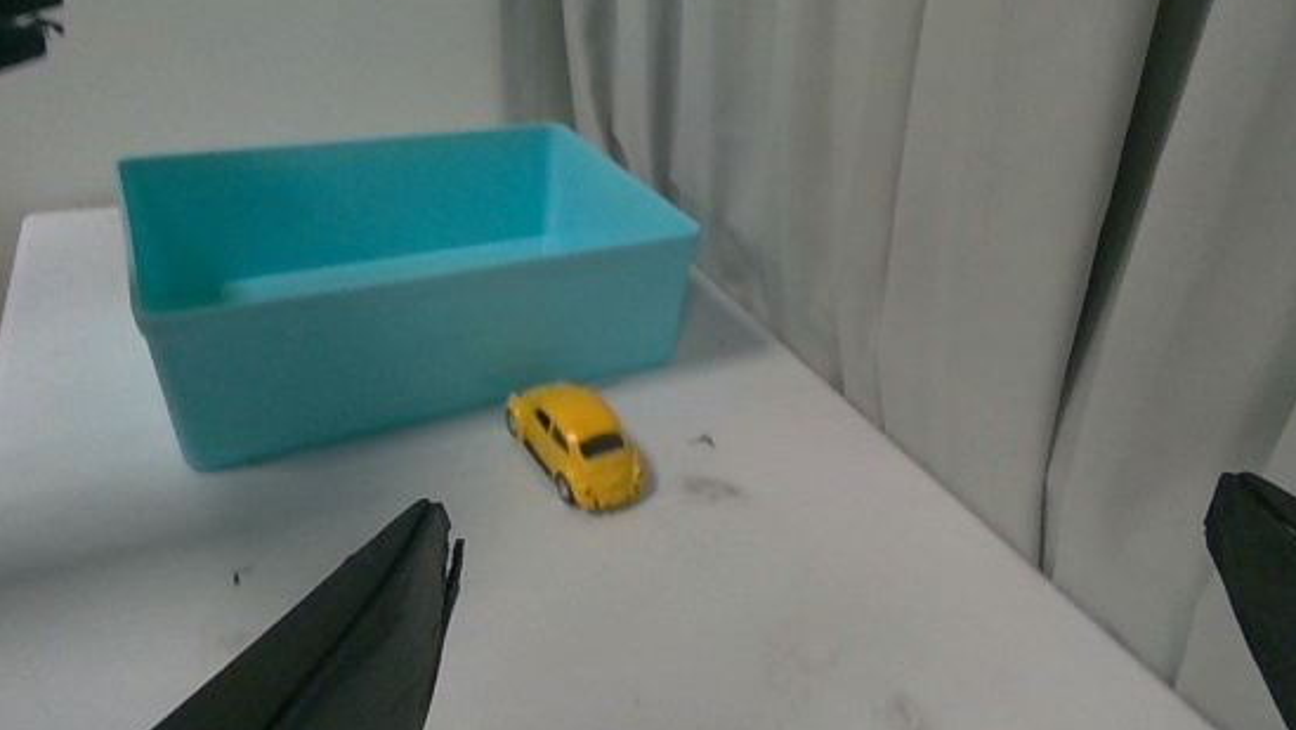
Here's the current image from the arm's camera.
Measured across, the toy comes to 1.9 inches.
The overall length of the toy works out to 3.3 inches.
The camera is separated from the toy by 19.7 inches.
